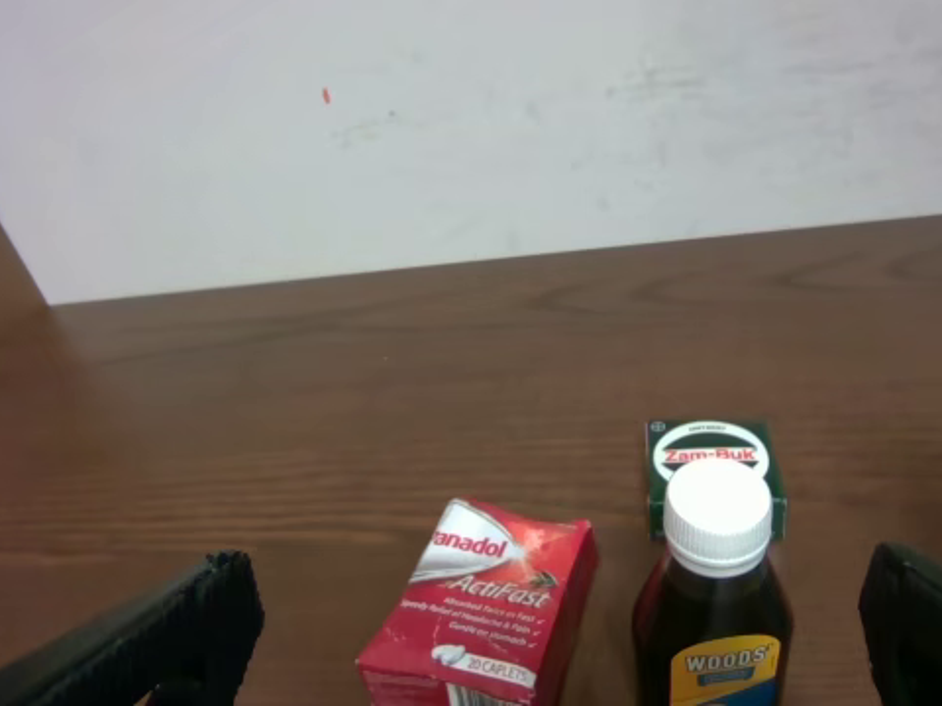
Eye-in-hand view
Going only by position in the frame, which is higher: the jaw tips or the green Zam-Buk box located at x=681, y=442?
The green Zam-Buk box located at x=681, y=442 is higher in the frame.
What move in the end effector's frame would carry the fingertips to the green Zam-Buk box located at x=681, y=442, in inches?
You'd move 2.8 inches right, 4.4 inches down and 8.0 inches forward.
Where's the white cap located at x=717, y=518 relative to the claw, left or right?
Right.
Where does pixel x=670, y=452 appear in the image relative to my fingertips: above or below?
Pixel x=670, y=452 appears above the fingertips in the image.
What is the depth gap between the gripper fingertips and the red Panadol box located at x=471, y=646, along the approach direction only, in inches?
Roughly 3.6 inches ahead of the tips.
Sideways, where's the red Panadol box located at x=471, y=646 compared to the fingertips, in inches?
Best guess: 1.0 inches left.
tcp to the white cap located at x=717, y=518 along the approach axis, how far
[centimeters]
Around 6.7 centimeters forward.
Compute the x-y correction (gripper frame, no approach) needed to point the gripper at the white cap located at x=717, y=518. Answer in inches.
The sideways and vertical offset from the gripper's axis to the white cap located at x=717, y=518 is 1.9 inches right and 1.8 inches down.
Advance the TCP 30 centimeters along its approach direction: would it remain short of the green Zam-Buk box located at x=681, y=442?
Nope.
